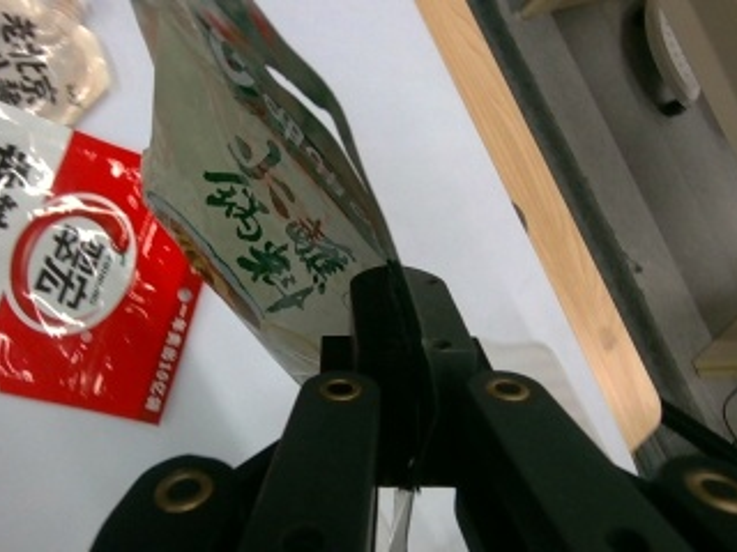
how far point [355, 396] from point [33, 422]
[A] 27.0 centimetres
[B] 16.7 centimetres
[A] 27.0 centimetres
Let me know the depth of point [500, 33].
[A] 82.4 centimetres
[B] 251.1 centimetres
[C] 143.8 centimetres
[C] 143.8 centimetres
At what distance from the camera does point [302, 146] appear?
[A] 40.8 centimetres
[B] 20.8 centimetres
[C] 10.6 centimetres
[C] 10.6 centimetres
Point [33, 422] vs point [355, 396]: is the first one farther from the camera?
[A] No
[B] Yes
[B] Yes
